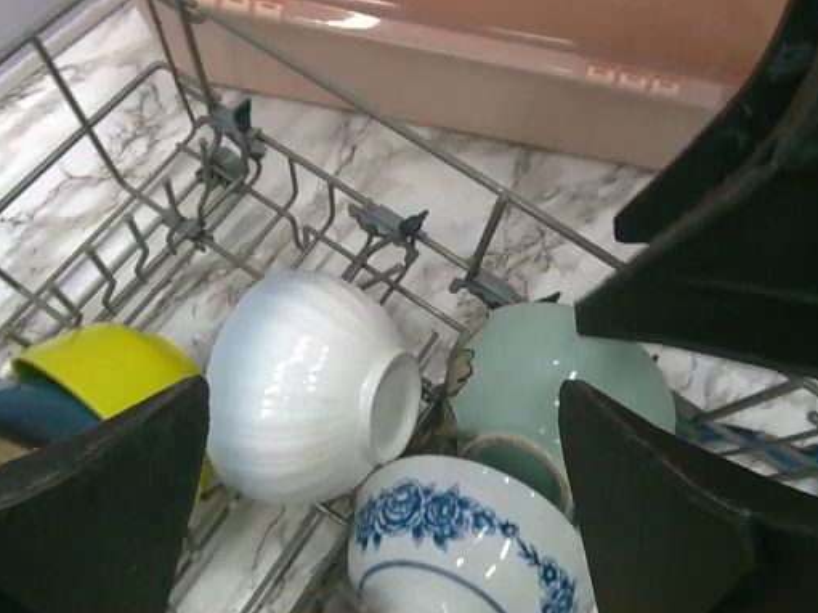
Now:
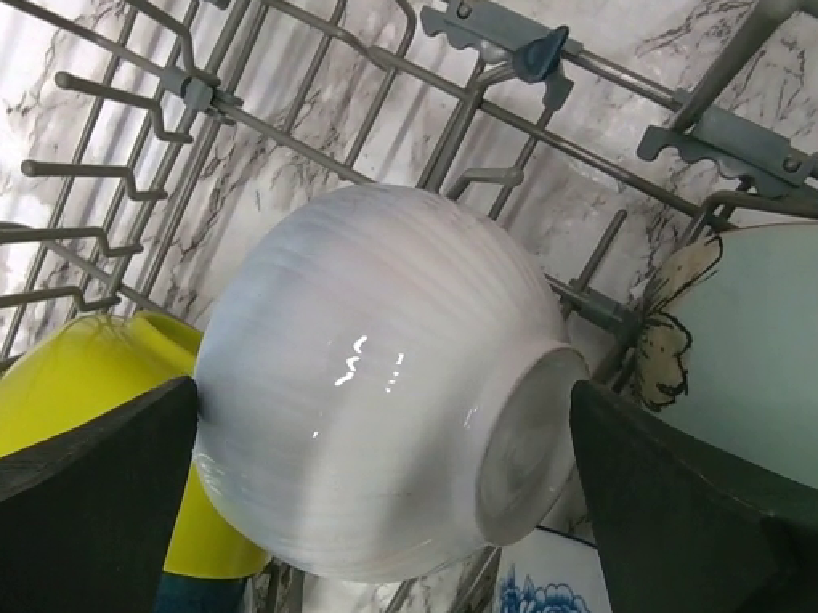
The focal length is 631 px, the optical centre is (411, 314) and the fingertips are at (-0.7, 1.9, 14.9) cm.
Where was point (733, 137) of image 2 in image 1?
[491, 286]
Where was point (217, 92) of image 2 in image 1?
[202, 229]
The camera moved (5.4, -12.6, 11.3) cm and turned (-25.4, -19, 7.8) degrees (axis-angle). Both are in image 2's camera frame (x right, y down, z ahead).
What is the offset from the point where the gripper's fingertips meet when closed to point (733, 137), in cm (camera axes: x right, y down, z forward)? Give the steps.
Match in image 1: (491, 286)
Lens distortion: small
Corrected for the turn = (491, 286) rotated by (25.4, 19, -7.8) degrees = (726, -76)
Shift in y = -76 − 137 = -213 px
Pixels from centre = -76 − 314 = -390 px
Depth = (focal length × move down − pixels from centre × move ahead) ÷ shift = (631 × (-12.6) − (-390) × 11.3) ÷ (-213) = (-7950.6 − (-4407)) ÷ (-213) = -3543.6 ÷ (-213) = 16.6 cm
Right of the camera = (x − centre x) × depth ÷ focal length = (733 − 411) × 16.6 ÷ 631 = 8.5 cm
Down from the camera = (y − centre y) × depth ÷ focal length = (137 − 314) × 16.6 ÷ 631 = -4.7 cm
From the fingertips = (right, down, depth) − fingertips = (8.5, -4.7, 16.6) − (-0.7, 1.9, 14.9) = (9.2, -6.6, 1.7) cm
Between the fingers? no
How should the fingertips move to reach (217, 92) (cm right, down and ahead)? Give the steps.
Match in image 1: (202, 229)
Lens distortion: small
Corrected for the turn = (202, 229) rotated by (25.4, 19, -7.8) degrees = (374, -62)
Shift in x = 374 − 217 = 157 px
Pixels from centre = 374 − 411 = -37 px
Depth = (focal length × move right − pixels from centre × move ahead) ÷ shift = (631 × 5.4 − (-37) × 11.3) ÷ 157 = (3407.4 − (-418.1)) ÷ 157 = 3825.5 ÷ 157 = 24.4 cm
Right of the camera ≈ -7.6 cm
Down from the camera ≈ -8.7 cm
From the fingertips = (right, down, depth) − fingertips = (-7.6, -8.7, 24.4) − (-0.7, 1.9, 14.9) = (-6.9, -10.6, 9.5) cm
Between the fingers? no
